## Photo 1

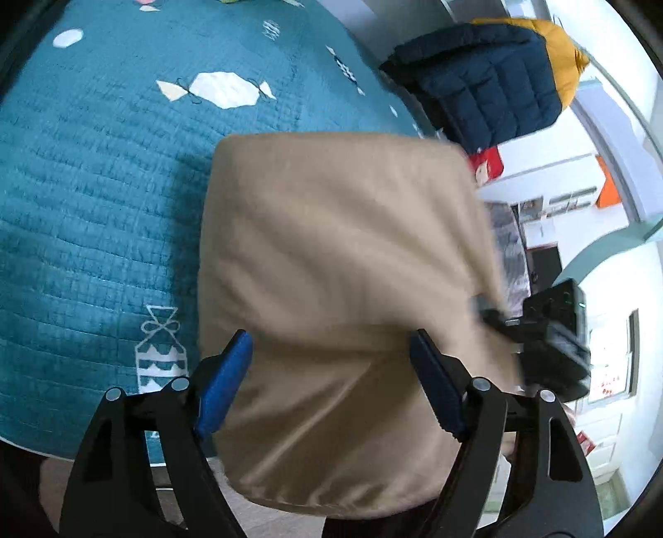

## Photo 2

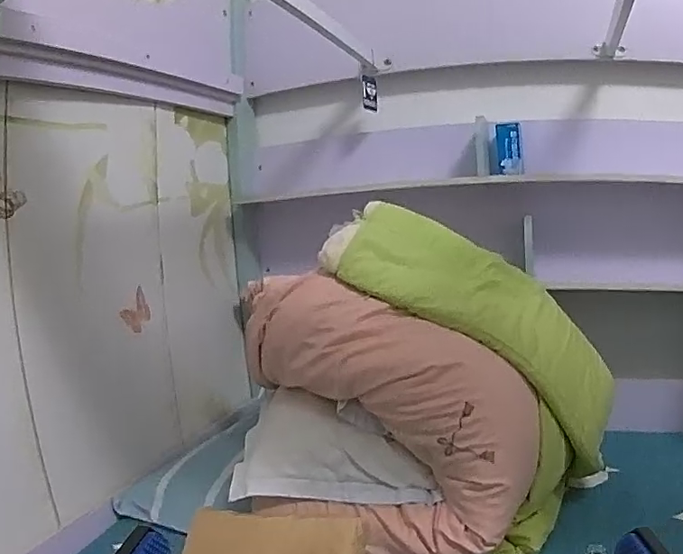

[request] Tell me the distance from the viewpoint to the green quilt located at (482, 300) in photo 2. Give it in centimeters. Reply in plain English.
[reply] About 91.2 centimeters.
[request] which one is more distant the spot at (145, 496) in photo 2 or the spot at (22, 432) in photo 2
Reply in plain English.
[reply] The farther one is the spot at (145, 496) in photo 2.
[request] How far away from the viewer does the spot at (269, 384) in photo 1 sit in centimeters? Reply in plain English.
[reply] Roughly 12.1 centimeters from the viewpoint.
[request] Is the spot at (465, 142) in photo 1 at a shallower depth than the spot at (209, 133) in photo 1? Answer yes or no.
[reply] No
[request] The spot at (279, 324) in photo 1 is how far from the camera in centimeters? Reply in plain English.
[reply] Somewhere near 12.3 centimeters.
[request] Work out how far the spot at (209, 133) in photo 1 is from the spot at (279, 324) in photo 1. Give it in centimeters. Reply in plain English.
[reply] roughly 19.4 centimeters
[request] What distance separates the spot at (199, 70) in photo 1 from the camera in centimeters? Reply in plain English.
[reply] The spot at (199, 70) in photo 1 sits about 18.7 centimeters away.
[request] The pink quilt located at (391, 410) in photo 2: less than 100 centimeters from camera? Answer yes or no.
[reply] Yes
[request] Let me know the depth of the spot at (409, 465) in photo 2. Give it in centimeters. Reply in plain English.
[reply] It's 83.0 centimeters away.
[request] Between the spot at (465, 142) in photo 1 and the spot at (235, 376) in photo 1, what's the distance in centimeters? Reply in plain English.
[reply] Somewhere around 109.8 centimeters.
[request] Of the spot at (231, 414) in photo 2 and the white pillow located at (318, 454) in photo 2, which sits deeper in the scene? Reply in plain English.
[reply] The spot at (231, 414) in photo 2, I'd say.
